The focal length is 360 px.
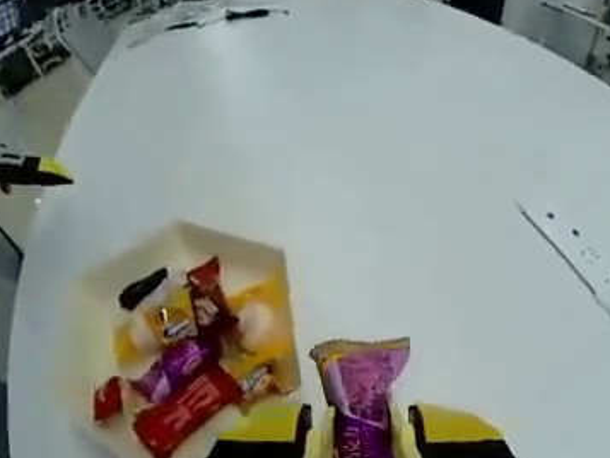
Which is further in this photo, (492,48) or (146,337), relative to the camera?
(492,48)

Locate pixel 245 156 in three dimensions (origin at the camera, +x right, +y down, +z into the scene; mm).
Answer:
(-76, -90, 443)

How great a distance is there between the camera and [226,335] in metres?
0.25

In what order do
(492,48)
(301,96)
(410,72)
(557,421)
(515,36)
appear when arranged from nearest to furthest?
(557,421) → (301,96) → (410,72) → (492,48) → (515,36)

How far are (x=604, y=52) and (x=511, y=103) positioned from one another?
278.4cm

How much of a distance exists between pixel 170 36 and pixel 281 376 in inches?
44.04

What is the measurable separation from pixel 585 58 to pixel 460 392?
294.0 centimetres

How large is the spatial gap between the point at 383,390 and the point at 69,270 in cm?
36.8

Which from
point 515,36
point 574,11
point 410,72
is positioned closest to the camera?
point 410,72

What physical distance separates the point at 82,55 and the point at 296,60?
0.72 metres

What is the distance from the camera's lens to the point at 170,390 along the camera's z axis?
226 mm

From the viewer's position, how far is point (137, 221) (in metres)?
0.38

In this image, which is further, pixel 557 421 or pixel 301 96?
pixel 301 96

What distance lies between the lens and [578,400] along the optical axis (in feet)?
0.64

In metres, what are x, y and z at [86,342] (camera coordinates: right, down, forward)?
(-0.194, 0.093, 0.261)

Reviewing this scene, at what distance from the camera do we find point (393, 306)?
279 millimetres

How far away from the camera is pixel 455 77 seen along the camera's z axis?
22.86 inches

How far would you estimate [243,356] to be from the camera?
9.42 inches

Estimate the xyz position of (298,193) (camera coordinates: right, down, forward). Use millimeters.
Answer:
(-8, -37, 384)

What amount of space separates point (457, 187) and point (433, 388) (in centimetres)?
23.1

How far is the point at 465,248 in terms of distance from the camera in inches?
12.31

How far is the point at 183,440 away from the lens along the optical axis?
0.682ft
